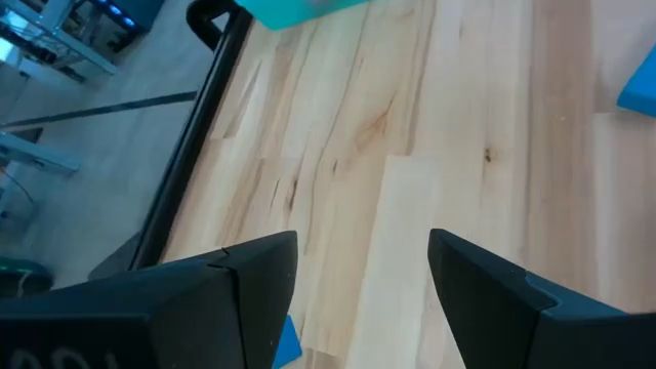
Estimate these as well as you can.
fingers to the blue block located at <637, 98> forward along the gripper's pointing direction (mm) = 98
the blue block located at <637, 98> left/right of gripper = right
